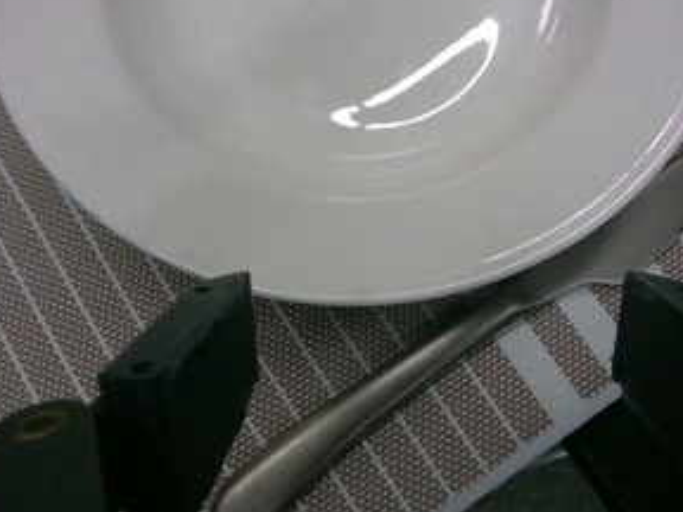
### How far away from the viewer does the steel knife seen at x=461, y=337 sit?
15.1 centimeters

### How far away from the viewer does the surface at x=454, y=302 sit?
15.6 centimeters

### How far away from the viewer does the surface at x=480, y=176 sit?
13.7 centimeters

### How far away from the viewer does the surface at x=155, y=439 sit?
6.7 centimeters

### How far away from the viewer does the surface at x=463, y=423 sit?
14.9 centimeters

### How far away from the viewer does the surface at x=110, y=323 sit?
16.5 centimeters

